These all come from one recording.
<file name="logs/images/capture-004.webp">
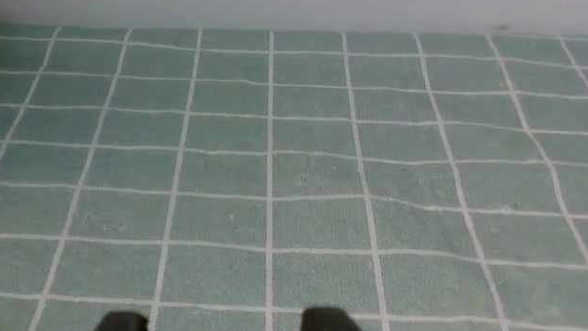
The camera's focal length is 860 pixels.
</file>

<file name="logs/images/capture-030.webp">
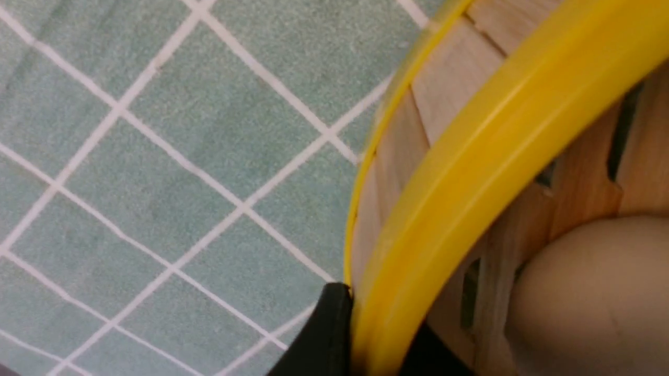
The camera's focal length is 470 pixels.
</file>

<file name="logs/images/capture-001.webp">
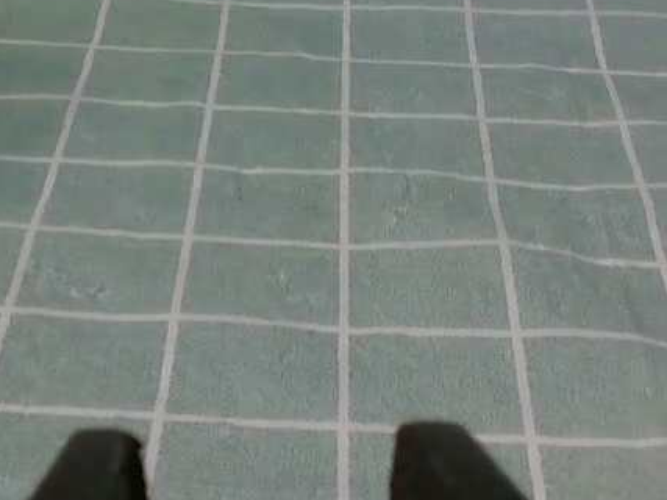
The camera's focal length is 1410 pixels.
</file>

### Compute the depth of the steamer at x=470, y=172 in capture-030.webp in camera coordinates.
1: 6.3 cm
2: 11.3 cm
1

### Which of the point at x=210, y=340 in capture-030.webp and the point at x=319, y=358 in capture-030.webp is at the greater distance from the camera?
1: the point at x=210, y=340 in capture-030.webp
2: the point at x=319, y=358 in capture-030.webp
1

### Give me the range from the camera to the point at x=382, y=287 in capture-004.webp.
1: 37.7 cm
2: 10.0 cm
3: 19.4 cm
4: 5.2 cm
1

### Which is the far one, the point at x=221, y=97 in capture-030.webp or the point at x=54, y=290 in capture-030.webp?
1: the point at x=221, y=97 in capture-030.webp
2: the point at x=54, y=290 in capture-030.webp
2

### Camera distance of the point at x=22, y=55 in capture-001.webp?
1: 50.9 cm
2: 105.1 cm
1

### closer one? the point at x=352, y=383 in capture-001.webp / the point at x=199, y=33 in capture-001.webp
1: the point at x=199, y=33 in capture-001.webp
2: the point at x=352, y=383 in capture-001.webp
2

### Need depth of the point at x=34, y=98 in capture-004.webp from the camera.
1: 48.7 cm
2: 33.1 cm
1

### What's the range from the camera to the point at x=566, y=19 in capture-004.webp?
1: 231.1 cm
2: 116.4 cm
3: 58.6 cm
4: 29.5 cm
3

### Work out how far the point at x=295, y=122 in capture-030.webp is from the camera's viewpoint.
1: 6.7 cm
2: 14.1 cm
2

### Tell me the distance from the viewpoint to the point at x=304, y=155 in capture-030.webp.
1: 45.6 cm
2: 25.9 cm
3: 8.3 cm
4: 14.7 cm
4

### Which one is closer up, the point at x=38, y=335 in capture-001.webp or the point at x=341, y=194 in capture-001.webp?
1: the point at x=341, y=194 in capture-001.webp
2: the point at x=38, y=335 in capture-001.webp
2

